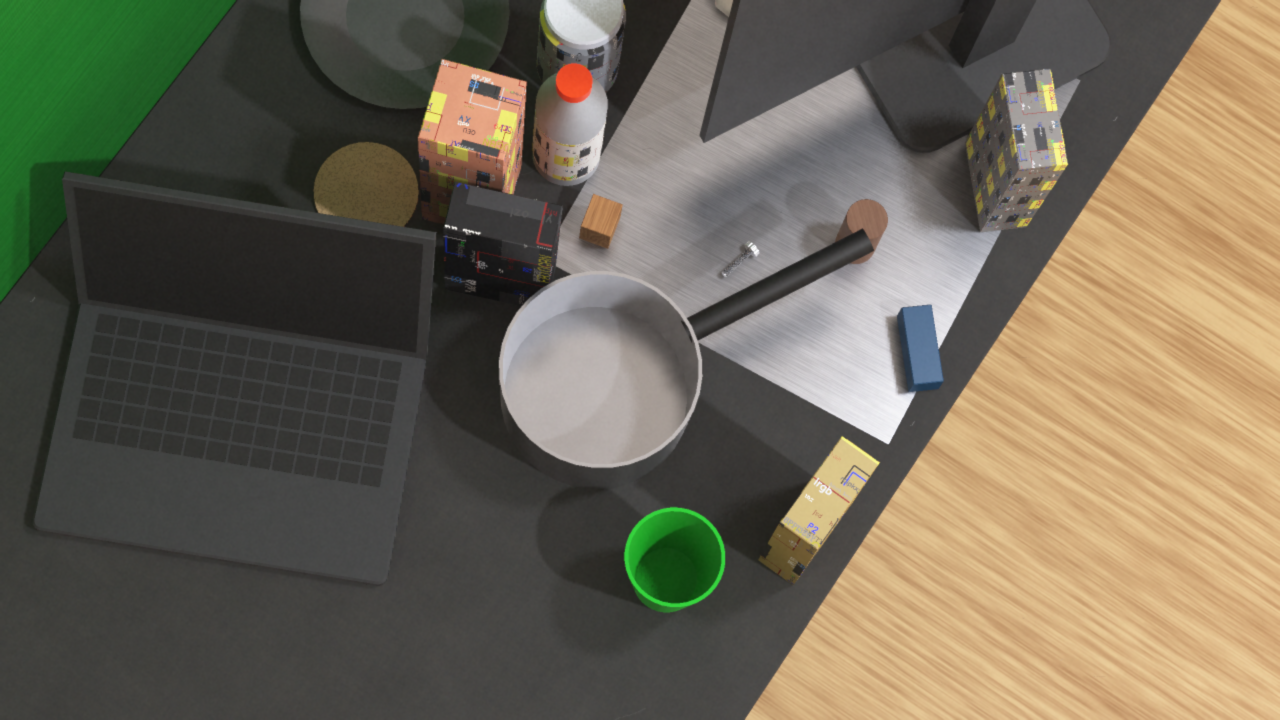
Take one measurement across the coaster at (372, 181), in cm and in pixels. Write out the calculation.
Actual span ≈ 8.9 cm
Opposite edges: (317, 173), (417, 189)
Span in the image = sqrt((417 - 317)^2 + (189 - 173)^2) = 101 px
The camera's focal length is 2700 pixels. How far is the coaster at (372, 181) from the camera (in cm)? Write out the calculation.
Depth = focal length * actual span / span in the image = 2700 * 8.9 / 101 = 237.9 cm
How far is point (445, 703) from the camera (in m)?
2.270
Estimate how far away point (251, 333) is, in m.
2.329
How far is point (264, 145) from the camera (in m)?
2.386
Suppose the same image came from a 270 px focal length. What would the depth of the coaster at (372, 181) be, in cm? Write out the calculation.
Depth = focal length * actual span / span in the image = 270 * 8.9 / 101 = 23.8 cm
